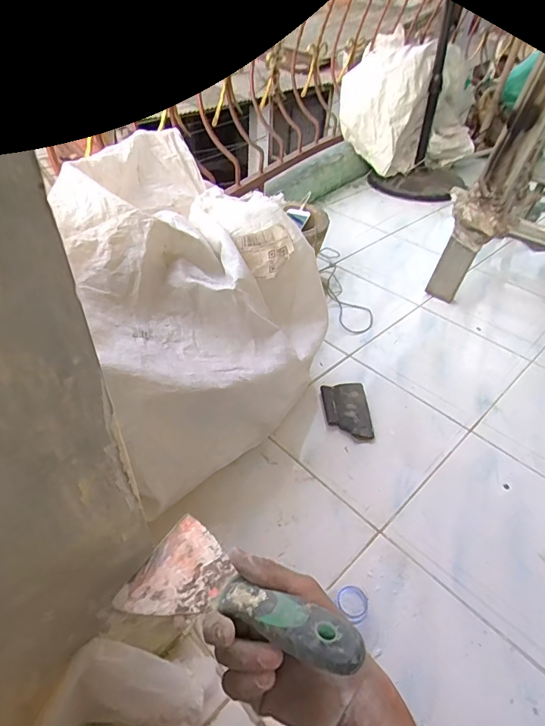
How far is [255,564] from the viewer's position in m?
0.323

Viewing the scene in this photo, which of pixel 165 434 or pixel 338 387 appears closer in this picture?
pixel 165 434

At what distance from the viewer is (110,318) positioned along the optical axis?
0.682 metres

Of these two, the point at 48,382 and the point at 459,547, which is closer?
the point at 48,382

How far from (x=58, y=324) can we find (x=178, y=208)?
86.7cm

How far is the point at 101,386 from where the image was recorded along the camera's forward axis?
262 mm

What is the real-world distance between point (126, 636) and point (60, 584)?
0.194 metres

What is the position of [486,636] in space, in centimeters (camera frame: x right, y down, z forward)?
(28.7, 36.8, 59.2)

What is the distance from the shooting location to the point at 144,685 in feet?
1.491

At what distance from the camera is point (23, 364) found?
219mm

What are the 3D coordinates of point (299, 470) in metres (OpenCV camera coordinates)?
(0.048, 0.192, 0.785)

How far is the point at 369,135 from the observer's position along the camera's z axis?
1.572 metres

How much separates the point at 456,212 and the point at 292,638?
102.0cm

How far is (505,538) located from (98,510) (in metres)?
0.631

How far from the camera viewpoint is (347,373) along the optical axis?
0.955 m

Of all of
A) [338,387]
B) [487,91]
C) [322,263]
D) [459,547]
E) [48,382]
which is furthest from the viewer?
[487,91]

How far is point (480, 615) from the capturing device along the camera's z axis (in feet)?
1.997

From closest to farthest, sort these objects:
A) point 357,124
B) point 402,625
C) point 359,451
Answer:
point 402,625
point 359,451
point 357,124

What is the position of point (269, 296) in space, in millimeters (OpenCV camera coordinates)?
(-6, -123, 819)

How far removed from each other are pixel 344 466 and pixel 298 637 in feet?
1.748

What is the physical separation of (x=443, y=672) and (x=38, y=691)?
47.9cm

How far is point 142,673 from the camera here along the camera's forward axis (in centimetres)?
45.1
